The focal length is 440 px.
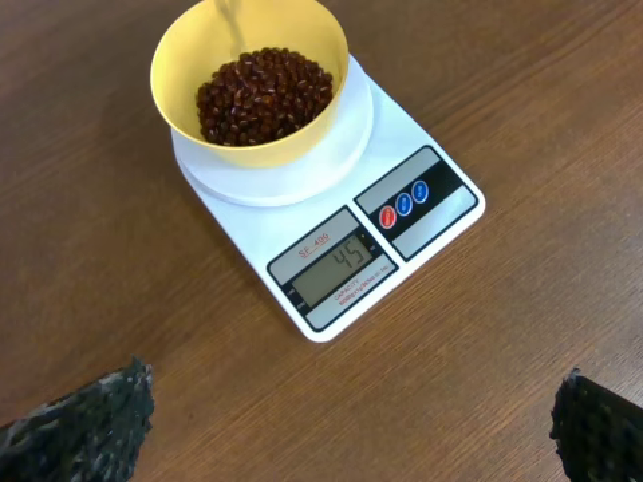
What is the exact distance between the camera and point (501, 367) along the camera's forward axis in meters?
0.268

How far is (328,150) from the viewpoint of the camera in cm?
29.2

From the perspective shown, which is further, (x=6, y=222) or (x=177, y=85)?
(x=6, y=222)

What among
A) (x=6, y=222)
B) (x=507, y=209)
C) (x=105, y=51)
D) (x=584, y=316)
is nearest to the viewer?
(x=584, y=316)

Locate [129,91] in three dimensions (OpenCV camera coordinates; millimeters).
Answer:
(-160, -125, 378)

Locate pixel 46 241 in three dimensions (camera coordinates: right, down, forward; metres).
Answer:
(-0.203, 0.001, 0.339)

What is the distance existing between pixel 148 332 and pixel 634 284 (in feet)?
1.084

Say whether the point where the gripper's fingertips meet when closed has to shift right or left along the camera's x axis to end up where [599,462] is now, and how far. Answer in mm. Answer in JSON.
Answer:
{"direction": "right", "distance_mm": 46}

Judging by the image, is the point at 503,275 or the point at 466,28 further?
the point at 466,28

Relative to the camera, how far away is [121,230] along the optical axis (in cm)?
33.4

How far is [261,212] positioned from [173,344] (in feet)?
0.350

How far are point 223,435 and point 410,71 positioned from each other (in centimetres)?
30.2

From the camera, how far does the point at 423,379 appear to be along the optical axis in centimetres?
27.2

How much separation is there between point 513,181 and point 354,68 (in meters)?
0.142

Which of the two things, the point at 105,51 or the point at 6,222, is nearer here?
the point at 6,222

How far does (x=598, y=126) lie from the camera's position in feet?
1.028

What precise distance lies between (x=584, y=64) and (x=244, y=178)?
11.23 inches

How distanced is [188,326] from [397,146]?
18.9 cm

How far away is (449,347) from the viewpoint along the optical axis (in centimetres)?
27.6

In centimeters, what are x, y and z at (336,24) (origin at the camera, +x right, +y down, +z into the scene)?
(1.0, -13.1, 26.3)

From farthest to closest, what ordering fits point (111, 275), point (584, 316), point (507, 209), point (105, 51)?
point (105, 51), point (111, 275), point (507, 209), point (584, 316)

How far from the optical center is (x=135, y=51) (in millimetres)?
392

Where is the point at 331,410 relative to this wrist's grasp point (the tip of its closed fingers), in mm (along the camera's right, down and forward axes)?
(-1, 73, 179)

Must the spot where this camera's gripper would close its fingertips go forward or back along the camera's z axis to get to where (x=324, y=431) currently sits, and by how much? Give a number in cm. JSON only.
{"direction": "forward", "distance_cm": 17.5}

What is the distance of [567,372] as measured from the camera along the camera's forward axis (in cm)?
26.2

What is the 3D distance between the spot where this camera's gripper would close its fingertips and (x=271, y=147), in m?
0.177

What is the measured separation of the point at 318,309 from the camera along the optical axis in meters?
0.278
